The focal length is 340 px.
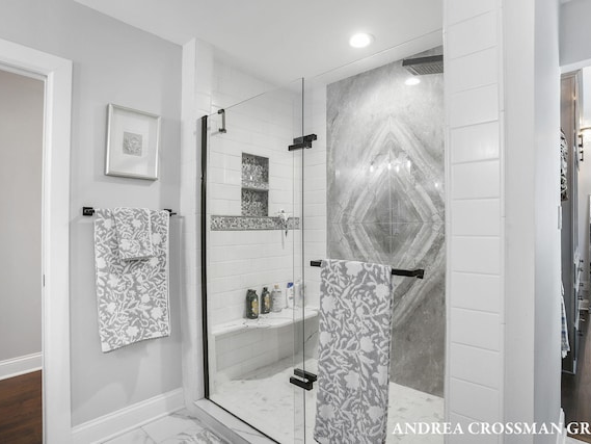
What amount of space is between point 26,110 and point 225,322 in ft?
8.36

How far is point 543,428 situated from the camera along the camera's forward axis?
123 centimetres

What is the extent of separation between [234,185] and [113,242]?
2.41 ft

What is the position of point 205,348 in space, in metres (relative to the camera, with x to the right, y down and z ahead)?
(-0.59, 0.83, 2.22)

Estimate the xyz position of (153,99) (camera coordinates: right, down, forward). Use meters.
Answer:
(-0.91, -0.79, 2.19)

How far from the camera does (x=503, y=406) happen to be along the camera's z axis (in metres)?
1.00

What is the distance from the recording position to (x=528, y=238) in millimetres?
977

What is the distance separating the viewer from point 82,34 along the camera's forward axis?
1902 millimetres

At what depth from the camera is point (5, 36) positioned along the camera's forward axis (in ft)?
5.45

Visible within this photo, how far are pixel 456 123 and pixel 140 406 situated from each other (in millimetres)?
2297

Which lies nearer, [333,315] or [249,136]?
[333,315]

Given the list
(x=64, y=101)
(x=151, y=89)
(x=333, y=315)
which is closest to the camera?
(x=333, y=315)

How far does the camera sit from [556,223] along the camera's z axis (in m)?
1.62

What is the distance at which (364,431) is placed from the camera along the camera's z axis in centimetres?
130

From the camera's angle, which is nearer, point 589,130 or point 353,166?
point 353,166

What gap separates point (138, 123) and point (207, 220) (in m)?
0.72

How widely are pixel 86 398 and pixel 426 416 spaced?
5.82 feet

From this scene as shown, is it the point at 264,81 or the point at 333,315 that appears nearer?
the point at 333,315

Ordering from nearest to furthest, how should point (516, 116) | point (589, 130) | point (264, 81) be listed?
point (516, 116), point (264, 81), point (589, 130)

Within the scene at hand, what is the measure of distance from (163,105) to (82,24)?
0.56 m

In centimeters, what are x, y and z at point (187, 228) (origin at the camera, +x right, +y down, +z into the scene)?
(-72, 4, 228)

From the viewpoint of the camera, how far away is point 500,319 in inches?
39.6

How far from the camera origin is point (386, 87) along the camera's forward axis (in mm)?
1361
